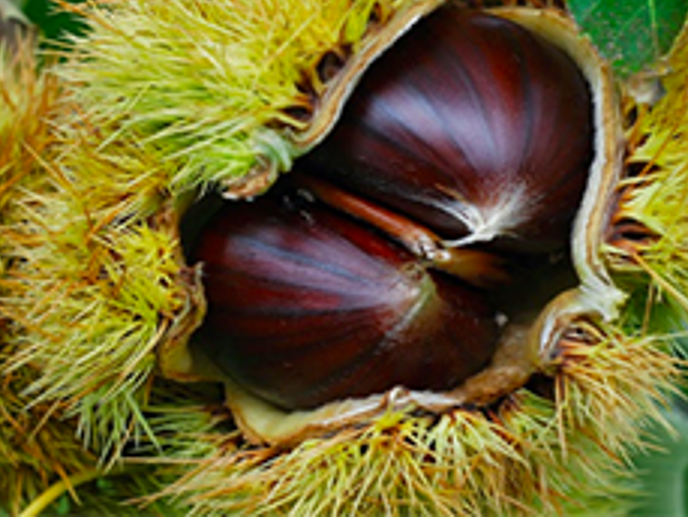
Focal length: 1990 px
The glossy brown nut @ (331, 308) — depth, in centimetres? Approximately 17.7 cm.
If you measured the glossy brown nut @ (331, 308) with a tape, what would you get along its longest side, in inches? Approximately 1.1 in.
